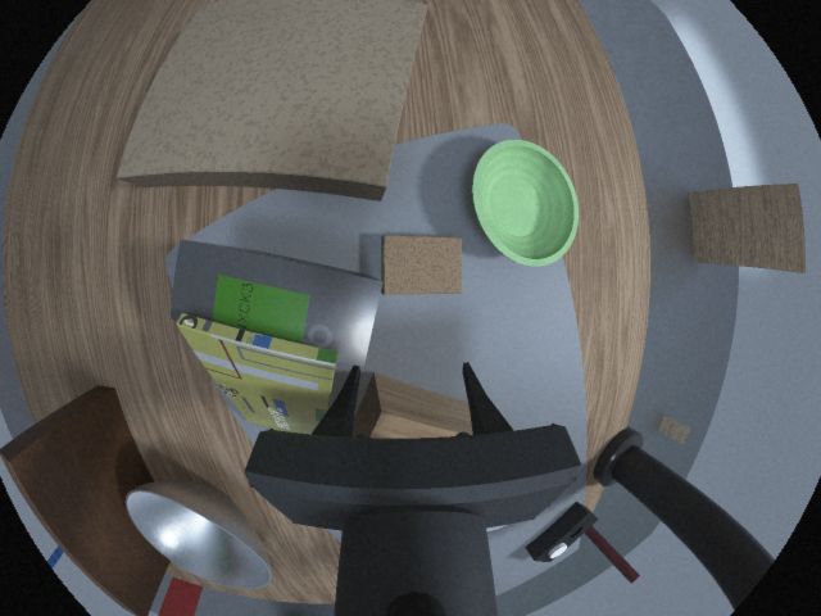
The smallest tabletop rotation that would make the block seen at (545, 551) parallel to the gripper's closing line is 46°.
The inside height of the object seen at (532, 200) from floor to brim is 2.0 centimeters.
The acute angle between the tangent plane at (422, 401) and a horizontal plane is 90°.
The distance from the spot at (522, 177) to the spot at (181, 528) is 45.7 centimeters.
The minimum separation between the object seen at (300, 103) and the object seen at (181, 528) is 21.7 centimeters.
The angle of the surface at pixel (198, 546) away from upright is 36°.
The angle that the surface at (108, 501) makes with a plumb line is 0°.
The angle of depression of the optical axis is 76°.
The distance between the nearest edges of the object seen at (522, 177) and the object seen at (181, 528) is 27.1 centimeters.
